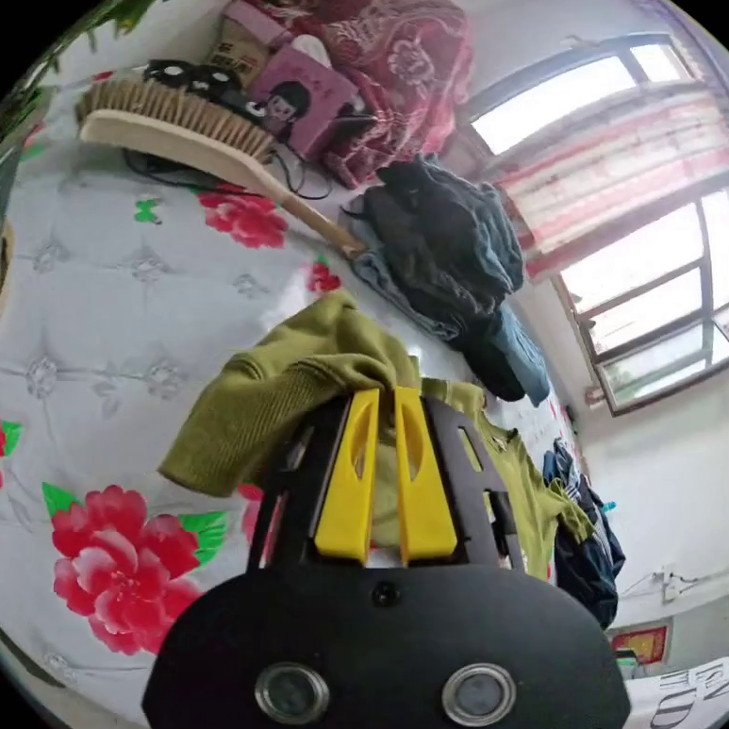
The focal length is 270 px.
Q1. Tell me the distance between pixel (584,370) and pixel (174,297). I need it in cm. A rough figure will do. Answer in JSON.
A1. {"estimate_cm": 334}

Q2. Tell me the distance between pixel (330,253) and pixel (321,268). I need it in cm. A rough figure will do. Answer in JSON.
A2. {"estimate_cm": 7}

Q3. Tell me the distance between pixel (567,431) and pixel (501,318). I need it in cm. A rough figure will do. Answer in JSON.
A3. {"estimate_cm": 213}

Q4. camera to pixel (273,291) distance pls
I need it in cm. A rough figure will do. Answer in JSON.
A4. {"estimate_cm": 42}

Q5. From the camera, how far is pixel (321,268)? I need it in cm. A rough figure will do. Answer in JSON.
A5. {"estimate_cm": 52}

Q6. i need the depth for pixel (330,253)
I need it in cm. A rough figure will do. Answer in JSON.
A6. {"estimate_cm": 56}

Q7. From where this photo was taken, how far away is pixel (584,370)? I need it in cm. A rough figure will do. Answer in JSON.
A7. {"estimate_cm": 229}

